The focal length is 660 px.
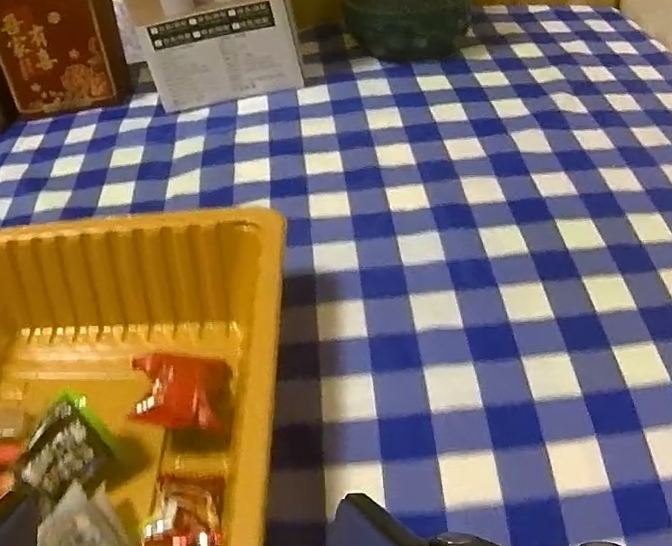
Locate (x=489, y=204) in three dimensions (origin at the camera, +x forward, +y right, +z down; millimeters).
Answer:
(451, 105, -47)

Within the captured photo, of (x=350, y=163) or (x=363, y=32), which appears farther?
(x=363, y=32)

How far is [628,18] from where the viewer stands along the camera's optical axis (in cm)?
68.4

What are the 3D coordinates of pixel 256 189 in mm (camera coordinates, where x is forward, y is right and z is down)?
(488, -57, -61)

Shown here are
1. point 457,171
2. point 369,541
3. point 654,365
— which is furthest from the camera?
point 457,171

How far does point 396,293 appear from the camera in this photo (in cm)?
39.7

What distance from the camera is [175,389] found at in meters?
0.319

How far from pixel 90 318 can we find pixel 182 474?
0.132 meters

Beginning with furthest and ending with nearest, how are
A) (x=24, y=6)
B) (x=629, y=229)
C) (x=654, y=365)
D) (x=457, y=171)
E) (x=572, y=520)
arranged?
(x=24, y=6) → (x=457, y=171) → (x=629, y=229) → (x=654, y=365) → (x=572, y=520)

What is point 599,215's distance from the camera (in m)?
0.436

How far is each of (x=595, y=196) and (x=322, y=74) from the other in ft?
0.927

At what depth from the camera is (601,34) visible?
648mm

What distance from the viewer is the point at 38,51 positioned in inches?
22.46

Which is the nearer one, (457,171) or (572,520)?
(572,520)

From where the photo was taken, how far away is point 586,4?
71.3 cm

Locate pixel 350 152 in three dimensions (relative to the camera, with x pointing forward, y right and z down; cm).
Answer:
(51.2, 1.2, -9.2)

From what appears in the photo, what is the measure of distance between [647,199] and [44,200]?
46.2 cm

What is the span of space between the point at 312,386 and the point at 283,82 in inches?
13.22

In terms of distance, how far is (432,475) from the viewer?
304 millimetres

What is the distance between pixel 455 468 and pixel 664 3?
57.6 cm

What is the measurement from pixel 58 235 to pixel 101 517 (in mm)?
175

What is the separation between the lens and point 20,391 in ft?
1.181

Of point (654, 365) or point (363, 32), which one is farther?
point (363, 32)
